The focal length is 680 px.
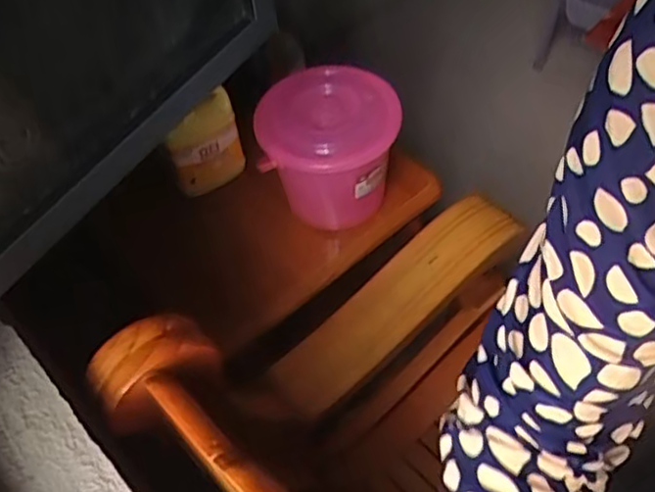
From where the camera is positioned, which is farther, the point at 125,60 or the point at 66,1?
the point at 125,60

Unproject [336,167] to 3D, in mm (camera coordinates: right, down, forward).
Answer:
(15, -133, 1152)

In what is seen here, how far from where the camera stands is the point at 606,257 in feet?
0.873

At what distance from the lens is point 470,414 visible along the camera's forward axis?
0.341 metres

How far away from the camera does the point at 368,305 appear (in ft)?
3.724

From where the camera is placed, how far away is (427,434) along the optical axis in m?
1.311

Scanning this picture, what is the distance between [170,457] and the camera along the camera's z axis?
137.1cm

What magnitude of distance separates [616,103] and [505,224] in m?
0.999

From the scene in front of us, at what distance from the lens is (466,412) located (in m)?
0.344

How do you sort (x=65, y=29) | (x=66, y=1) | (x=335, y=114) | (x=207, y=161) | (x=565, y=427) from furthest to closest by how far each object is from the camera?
(x=207, y=161), (x=335, y=114), (x=65, y=29), (x=66, y=1), (x=565, y=427)

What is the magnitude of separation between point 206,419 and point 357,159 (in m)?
0.656

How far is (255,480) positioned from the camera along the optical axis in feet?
1.739

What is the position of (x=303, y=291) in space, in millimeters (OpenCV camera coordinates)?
(-45, 83, 1248)

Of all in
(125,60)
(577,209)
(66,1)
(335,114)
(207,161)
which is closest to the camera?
(577,209)

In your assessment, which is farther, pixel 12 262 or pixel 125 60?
pixel 125 60

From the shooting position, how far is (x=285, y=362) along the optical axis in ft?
3.609

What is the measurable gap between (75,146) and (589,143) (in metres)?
0.519

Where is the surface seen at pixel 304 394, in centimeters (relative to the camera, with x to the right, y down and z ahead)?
(-3.5, 23.3, 107.1)

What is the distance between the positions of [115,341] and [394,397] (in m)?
0.718

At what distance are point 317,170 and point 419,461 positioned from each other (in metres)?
0.592

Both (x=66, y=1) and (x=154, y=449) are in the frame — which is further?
(x=154, y=449)

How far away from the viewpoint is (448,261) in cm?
117.2

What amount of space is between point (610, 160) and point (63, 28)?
0.508 m
